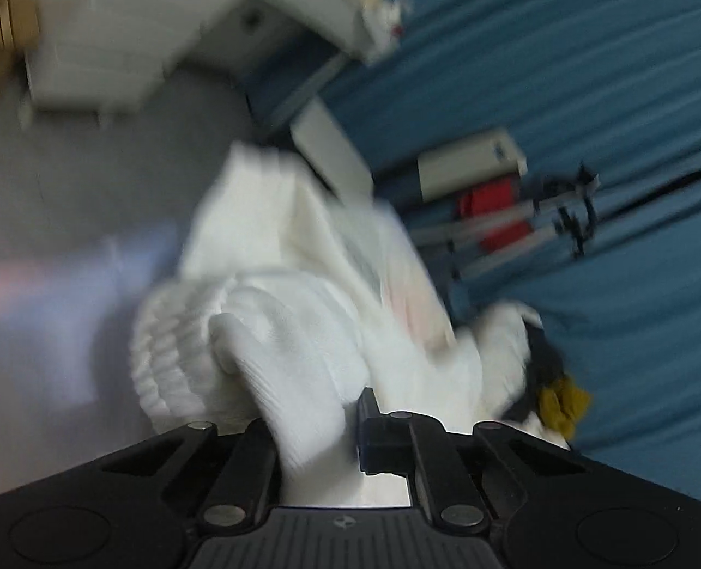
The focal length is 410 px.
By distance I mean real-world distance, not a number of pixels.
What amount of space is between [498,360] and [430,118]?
37.45 inches

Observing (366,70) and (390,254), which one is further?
(366,70)

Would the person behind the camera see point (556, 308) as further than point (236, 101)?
No

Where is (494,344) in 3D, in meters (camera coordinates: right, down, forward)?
(0.463, 0.189, 1.241)

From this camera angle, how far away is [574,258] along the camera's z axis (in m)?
1.388

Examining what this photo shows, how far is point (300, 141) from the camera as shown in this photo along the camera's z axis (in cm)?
115.3

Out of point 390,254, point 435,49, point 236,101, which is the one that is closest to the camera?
point 390,254

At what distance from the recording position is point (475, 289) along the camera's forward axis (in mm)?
1570

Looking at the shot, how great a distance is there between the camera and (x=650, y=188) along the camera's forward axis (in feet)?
3.927

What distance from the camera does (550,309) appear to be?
1.460 m

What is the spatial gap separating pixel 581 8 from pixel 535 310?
1.213m

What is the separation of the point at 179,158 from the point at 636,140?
5.463 feet

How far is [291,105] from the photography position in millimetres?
1693

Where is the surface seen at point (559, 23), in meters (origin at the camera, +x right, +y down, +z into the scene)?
(0.779, -0.982, 1.139)

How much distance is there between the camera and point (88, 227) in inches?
35.81

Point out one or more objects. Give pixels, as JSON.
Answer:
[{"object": "ribbed garment", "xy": [286, 335]}]

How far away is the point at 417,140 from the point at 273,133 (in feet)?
2.222

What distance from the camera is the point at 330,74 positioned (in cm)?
155.9
